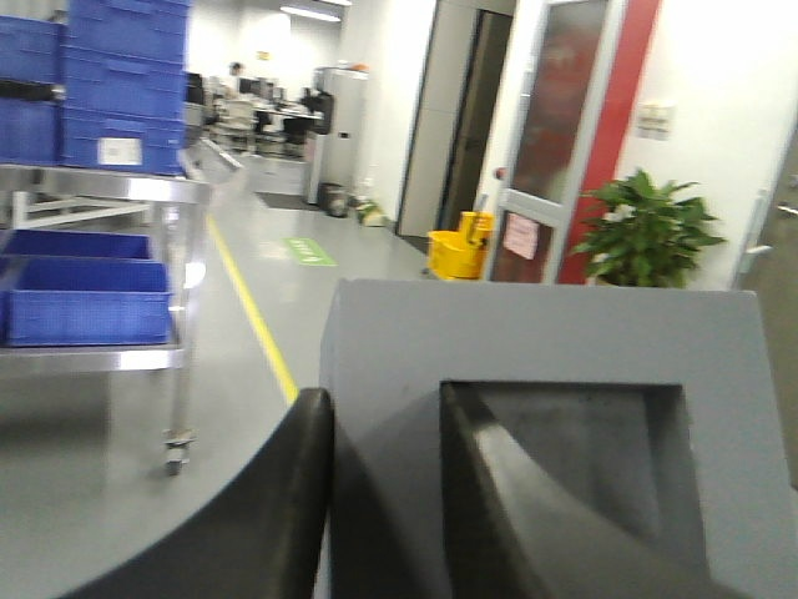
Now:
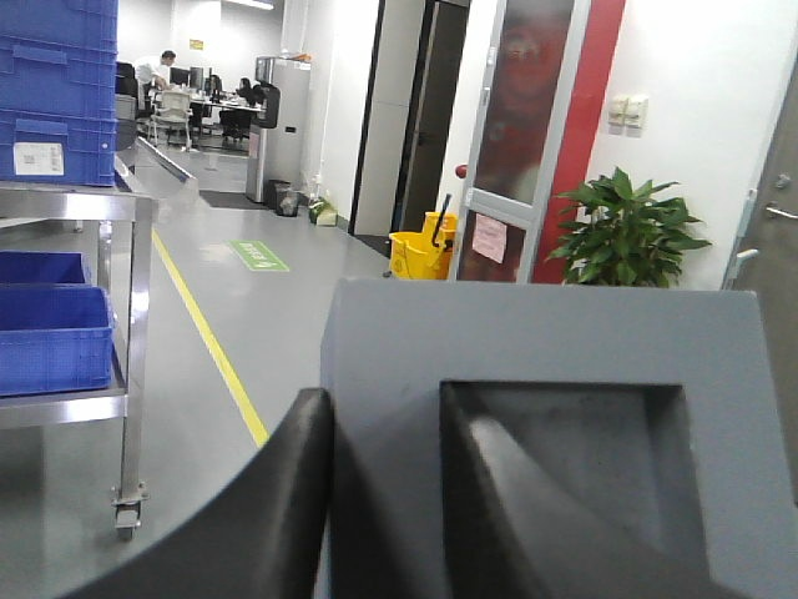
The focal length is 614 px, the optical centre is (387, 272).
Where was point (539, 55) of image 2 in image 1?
[575, 63]
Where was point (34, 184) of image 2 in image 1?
[115, 171]
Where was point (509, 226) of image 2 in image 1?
[539, 224]
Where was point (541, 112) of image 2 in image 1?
[573, 117]
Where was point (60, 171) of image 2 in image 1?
[137, 162]
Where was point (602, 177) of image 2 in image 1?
[628, 178]
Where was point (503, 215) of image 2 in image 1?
[534, 214]
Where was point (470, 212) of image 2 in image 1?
[505, 212]
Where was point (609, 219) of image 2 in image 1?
[633, 217]
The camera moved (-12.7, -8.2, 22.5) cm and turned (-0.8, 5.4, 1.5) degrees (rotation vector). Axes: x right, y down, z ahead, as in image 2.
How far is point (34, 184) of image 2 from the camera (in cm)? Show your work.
Same point in image 1: (115, 171)
Lens distortion: small
Corrected for the turn = (115, 171) rotated by (0.8, -5.4, -1.5) degrees = (39, 165)
Shift in y = 165 - 184 = -19 px
Pixels from centre = 165 - 272 = -107 px
Depth = (focal length * move down - pixels from centre * move ahead) / shift = (614 * (-8.2) - (-107) * 22.5) / (-19) = (-5034.8 - (-2407.5)) / (-19) = -2627.3 / (-19) = 138.3 cm
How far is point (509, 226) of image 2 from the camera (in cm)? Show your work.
Same point in image 1: (539, 224)
Lens distortion: small
Corrected for the turn = (539, 224) rotated by (0.8, -5.4, -1.5) degrees = (478, 213)
Shift in x = 478 - 509 = -31 px
Pixels from centre = 478 - 387 = 91 px
Depth = (focal length * move right - pixels from centre * move ahead) / shift = (614 * (-12.7) - 91 * 22.5) / (-31) = (-7797.8 - 2047.5) / (-31) = -9845.3 / (-31) = 317.6 cm
